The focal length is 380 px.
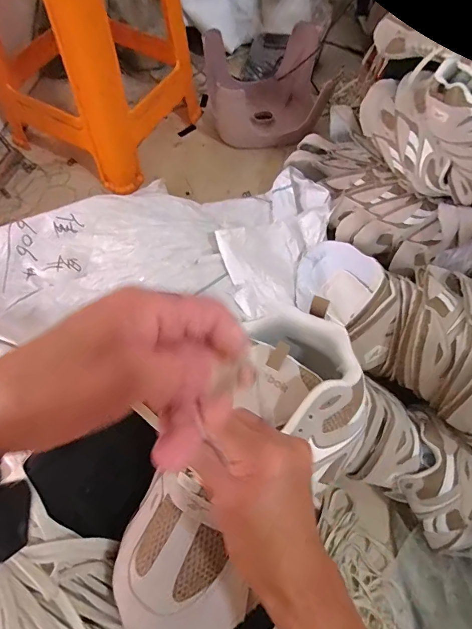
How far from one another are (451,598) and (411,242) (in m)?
0.605

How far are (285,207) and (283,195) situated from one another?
0.031 m

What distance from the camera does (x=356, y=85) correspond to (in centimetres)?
104.4

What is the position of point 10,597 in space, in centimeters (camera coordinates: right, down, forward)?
(-15.6, 19.7, 26.5)

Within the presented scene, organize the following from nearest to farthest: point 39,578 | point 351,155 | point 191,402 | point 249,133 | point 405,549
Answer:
point 191,402
point 39,578
point 405,549
point 351,155
point 249,133

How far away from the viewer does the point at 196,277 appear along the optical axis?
75.4cm

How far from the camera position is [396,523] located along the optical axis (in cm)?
64.6

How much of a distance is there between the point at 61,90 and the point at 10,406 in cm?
118.6

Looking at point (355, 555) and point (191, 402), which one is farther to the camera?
point (355, 555)

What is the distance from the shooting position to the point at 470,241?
0.723m

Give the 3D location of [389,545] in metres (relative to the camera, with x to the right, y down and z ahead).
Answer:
(0.255, 0.384, 0.634)

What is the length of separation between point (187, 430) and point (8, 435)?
72 millimetres

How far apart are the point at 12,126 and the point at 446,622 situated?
53.19 inches

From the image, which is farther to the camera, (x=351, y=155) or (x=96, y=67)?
(x=351, y=155)

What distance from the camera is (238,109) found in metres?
0.873

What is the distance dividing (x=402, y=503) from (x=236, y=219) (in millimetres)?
635

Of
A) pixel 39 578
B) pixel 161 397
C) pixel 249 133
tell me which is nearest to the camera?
pixel 161 397

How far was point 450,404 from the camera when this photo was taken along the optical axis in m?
0.545

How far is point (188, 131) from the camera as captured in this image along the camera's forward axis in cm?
101.6

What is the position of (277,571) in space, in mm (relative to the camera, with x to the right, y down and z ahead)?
(21, 132, 196)

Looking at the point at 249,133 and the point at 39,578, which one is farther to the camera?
the point at 249,133

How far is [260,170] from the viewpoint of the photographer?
99.5 centimetres

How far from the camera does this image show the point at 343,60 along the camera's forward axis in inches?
45.33
